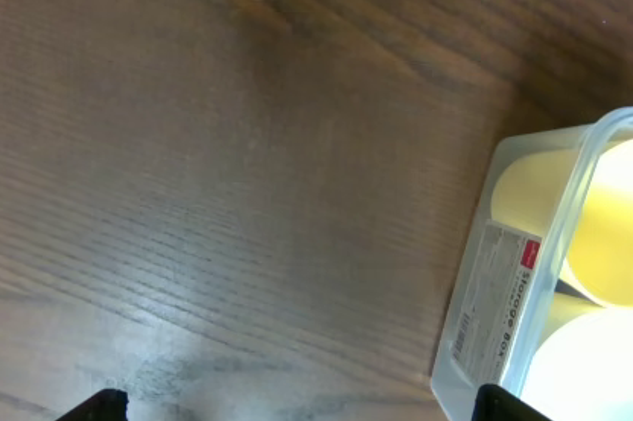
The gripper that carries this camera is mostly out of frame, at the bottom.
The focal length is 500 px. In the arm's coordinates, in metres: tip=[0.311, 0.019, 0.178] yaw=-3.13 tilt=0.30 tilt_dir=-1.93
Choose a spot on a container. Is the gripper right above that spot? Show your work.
Container: pixel (510, 266)
Spot straight below the gripper: (251, 239)
Error right in the picture ~ 0.117 m
Error up in the picture ~ -0.002 m
Picture right, in the arm's axes = (cos(yaw), sin(yaw)) = (cos(-3.13), sin(-3.13)) = (-1.000, -0.012)
Picture up, in the arm's axes = (-sin(yaw), cos(yaw)) = (0.012, -1.000)
Move = error right * picture right + error up * picture up = 0.117 * (-1.000, -0.012) + (-0.002) * (0.012, -1.000) = (-0.117, 0.001) m
New position = tip + move = (0.311, 0.019) + (-0.117, 0.001) = (0.194, 0.020) m
Length of the move = sqrt((-0.117)**2 + 0.001**2) = 0.117 m
Lined up (within 0.02 m)? 0.117 >= 0.02, so no
